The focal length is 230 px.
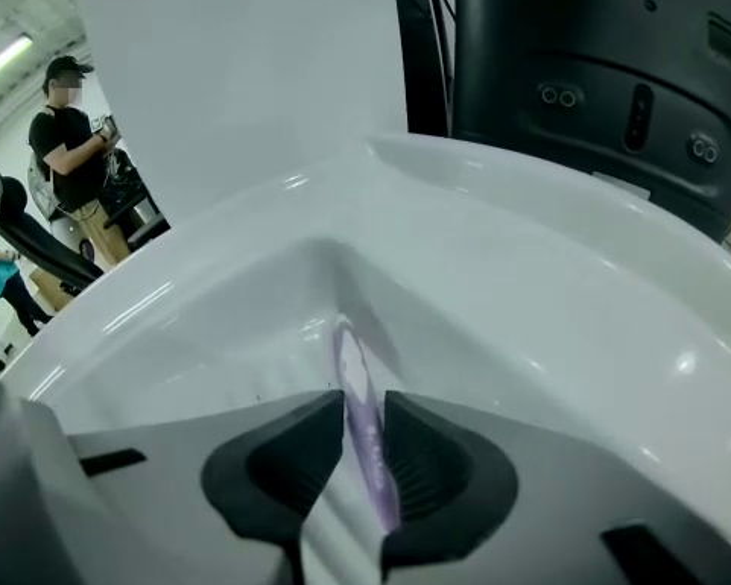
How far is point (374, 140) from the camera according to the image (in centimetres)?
18.4

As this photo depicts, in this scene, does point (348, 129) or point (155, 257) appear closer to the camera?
point (155, 257)

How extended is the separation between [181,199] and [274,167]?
0.073 meters

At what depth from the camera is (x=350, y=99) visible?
160mm

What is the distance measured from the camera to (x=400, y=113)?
0.194 metres

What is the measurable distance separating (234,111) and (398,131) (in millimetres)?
158

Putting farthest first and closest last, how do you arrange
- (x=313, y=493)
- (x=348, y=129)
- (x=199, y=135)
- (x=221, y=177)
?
(x=348, y=129) → (x=221, y=177) → (x=199, y=135) → (x=313, y=493)

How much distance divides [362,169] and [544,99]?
0.297 metres

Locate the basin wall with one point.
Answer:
(537,294)

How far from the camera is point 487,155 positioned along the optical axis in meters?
0.118

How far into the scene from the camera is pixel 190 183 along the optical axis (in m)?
0.126

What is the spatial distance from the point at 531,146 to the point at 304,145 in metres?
0.326

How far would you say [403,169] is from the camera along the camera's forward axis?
158mm

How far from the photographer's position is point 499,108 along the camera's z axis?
254 millimetres

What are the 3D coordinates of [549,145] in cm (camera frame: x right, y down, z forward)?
(26.6, -21.0, 24.0)

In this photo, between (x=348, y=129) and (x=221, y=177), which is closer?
(x=221, y=177)

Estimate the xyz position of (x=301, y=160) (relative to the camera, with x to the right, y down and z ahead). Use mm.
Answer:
(-53, -108, 168)

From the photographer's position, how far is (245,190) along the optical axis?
0.508 feet
